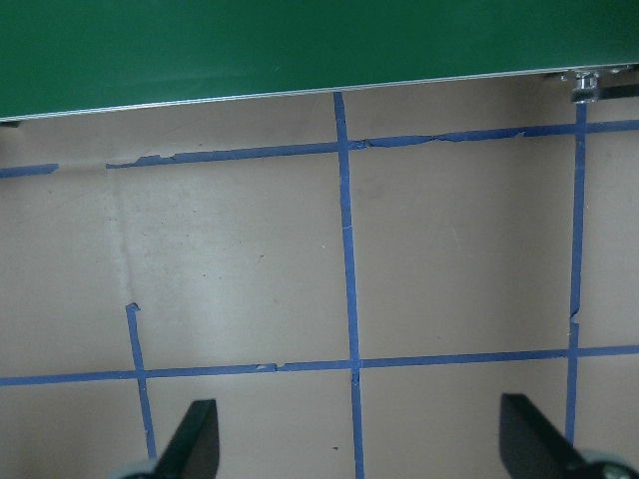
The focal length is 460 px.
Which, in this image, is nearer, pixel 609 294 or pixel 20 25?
pixel 20 25

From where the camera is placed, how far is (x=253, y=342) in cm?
51.8

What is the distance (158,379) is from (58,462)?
0.173 meters

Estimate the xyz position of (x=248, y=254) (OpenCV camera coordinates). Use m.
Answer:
(-0.081, 0.017, 0.499)

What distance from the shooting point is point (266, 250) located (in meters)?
0.497

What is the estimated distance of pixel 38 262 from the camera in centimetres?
50.8

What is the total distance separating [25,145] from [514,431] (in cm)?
53.2

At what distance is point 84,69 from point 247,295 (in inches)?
10.47

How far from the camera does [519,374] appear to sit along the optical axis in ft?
1.688

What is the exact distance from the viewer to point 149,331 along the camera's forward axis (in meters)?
0.520

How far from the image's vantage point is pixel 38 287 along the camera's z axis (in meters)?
0.514

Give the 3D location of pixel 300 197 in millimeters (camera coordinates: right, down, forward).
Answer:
(-25, -44, 485)

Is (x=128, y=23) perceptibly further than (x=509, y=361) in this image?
No

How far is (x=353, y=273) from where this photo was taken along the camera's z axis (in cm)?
49.9

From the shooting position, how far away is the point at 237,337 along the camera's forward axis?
51.8cm

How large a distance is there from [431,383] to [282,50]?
1.252 ft

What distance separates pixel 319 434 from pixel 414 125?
14.29 inches

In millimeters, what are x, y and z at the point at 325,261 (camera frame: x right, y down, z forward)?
(3, 25, 497)

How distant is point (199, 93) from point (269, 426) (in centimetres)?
37.4

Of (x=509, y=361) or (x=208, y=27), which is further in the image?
(x=509, y=361)

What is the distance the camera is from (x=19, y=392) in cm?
54.0
